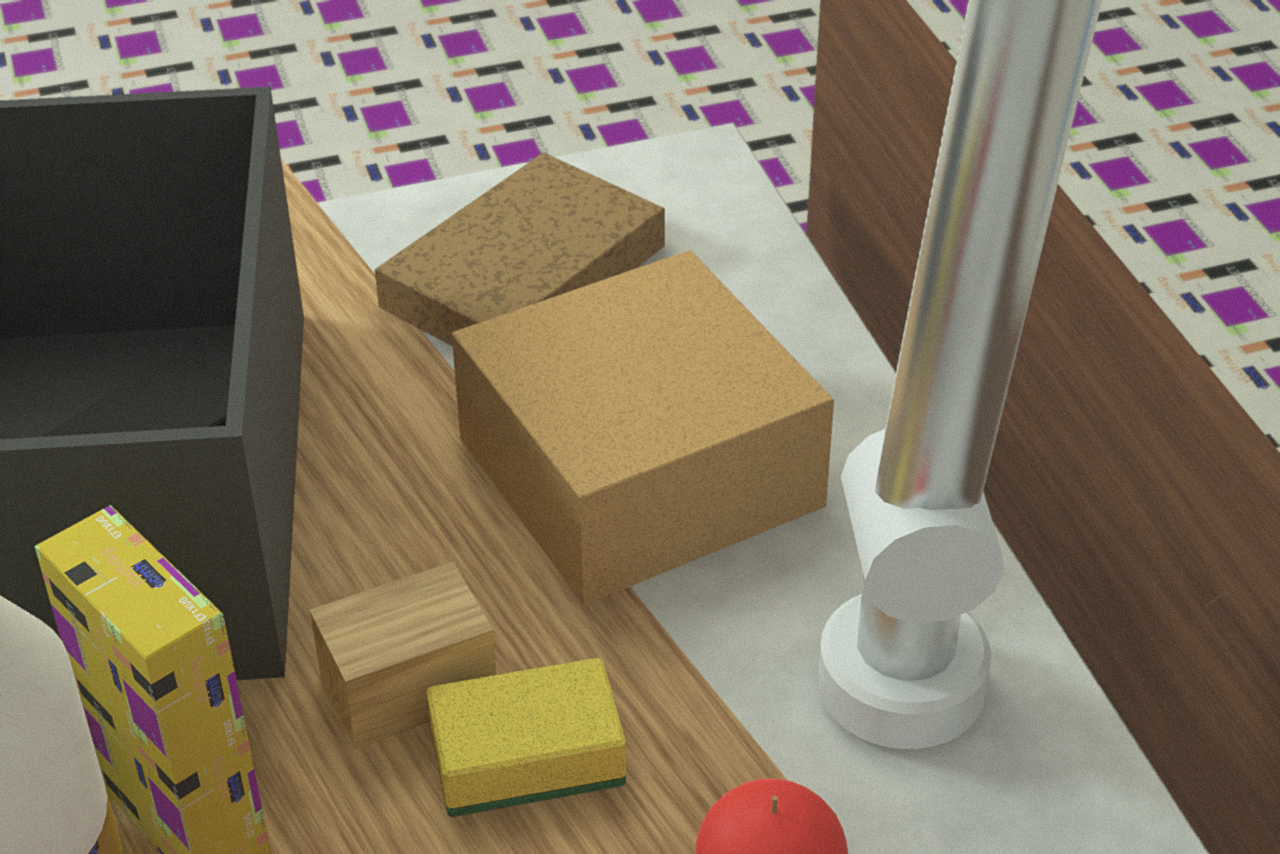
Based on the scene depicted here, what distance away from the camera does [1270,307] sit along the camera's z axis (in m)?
2.649

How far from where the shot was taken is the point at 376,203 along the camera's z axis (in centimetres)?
140.5

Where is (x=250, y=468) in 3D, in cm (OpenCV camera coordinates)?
(-18.7, 2.0, 100.3)

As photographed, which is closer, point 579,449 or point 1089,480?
point 579,449

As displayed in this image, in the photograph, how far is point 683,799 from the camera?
103.2 centimetres

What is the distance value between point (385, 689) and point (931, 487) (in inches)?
11.47

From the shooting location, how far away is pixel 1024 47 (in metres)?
0.802

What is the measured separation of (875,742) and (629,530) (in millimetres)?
172

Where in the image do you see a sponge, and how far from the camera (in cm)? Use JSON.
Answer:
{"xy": [526, 737], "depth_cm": 101.7}

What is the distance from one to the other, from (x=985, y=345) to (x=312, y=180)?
2.078 metres

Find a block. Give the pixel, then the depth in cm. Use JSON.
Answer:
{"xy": [400, 650], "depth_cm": 103.7}

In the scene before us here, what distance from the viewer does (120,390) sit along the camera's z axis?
123.9 cm

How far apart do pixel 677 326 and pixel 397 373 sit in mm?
196

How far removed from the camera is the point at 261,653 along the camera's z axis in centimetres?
107.9

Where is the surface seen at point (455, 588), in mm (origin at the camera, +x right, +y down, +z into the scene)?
(-94, 82, 1068)

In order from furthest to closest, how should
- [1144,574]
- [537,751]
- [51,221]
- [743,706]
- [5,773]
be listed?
[51,221], [1144,574], [743,706], [537,751], [5,773]

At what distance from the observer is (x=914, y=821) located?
1.021 meters

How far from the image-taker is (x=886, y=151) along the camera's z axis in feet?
4.552

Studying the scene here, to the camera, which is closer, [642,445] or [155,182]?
[642,445]
